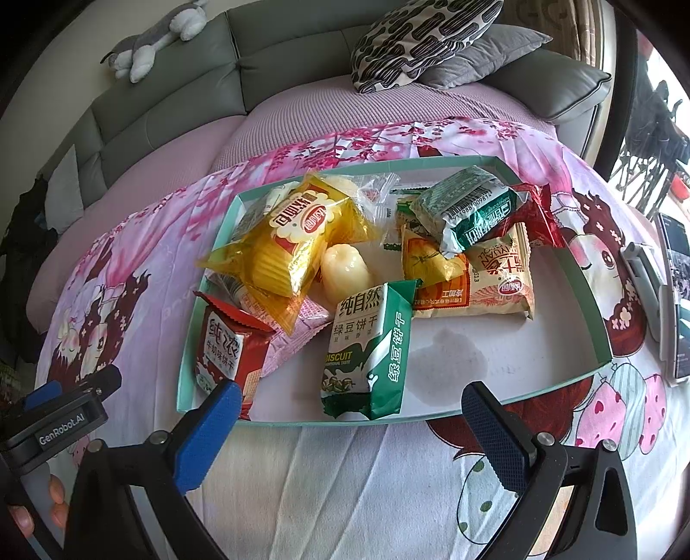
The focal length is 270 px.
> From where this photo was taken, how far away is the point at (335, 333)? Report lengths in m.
0.157 m.
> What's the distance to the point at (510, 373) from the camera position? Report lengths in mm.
143 mm.
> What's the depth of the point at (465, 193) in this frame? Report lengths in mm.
146 mm.
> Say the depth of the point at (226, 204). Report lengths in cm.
30.1 cm.
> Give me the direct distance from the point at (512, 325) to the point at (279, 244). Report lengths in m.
0.157 m.
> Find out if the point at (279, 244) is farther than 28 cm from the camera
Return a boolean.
False
